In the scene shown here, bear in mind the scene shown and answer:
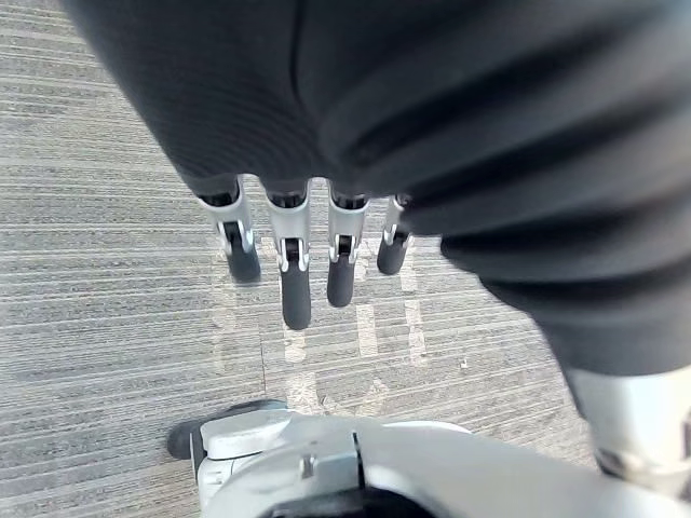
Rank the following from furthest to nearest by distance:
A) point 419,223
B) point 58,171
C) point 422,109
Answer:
point 58,171 > point 419,223 > point 422,109

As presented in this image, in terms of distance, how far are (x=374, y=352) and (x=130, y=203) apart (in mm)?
547

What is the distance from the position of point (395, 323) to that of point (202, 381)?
39.8cm

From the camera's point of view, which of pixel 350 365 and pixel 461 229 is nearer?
pixel 461 229

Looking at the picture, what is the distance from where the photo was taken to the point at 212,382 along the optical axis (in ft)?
1.91

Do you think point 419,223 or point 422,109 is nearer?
point 422,109

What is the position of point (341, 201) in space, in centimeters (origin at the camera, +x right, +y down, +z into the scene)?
(-0.5, -2.6, 12.6)

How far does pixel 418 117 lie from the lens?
2.26 inches

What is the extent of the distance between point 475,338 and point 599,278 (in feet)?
2.64

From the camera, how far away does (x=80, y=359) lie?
53.1 centimetres

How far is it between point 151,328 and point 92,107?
412 mm

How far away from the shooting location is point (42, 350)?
0.52 m

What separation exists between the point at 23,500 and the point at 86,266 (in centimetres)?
36.0

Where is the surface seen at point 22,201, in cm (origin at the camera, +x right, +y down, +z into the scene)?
(-54.5, -11.1, 53.3)

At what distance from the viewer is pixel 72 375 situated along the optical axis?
0.52 meters

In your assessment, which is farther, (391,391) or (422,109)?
(391,391)

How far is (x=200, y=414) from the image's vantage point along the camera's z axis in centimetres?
56.9

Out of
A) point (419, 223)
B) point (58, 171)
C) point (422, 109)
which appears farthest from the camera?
point (58, 171)

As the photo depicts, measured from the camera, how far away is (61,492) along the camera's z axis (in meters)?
0.49

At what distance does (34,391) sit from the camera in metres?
0.50

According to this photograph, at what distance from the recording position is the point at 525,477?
7.1 cm

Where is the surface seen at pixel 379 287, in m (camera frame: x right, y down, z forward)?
(0.057, 0.042, 0.730)

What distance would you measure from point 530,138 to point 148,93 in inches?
2.93
